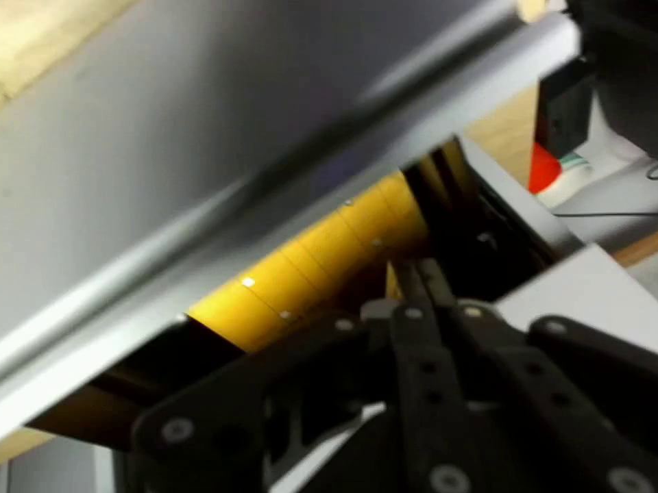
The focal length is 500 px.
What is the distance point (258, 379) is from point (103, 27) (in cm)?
45.2

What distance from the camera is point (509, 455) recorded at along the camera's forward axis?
0.086 meters

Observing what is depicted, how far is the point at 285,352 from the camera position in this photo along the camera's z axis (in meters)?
0.114

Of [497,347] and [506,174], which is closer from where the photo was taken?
[497,347]

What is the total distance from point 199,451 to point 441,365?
0.160ft

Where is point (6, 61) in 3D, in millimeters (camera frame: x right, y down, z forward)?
(-285, -163, 436)

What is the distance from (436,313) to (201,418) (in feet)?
0.227

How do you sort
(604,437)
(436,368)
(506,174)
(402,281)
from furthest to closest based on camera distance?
1. (506,174)
2. (402,281)
3. (436,368)
4. (604,437)

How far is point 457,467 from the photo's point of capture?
0.261 ft

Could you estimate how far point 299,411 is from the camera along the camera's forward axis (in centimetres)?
12.5

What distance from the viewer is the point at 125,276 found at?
0.215 metres

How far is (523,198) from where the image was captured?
34.8cm

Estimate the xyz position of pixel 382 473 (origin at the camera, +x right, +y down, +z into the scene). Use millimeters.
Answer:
(8, 34, 76)

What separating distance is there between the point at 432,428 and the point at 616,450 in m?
0.027

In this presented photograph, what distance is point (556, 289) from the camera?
0.280 meters

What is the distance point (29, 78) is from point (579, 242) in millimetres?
473

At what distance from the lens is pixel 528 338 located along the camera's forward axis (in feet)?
0.402

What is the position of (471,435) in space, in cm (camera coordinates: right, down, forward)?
(2.5, 3.3, 8.9)

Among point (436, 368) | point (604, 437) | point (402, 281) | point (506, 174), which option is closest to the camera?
point (604, 437)

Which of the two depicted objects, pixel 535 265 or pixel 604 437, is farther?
pixel 535 265

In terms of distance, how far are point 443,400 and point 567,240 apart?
0.873 feet

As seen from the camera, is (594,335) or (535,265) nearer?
(594,335)

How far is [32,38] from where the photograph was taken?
43.2 centimetres
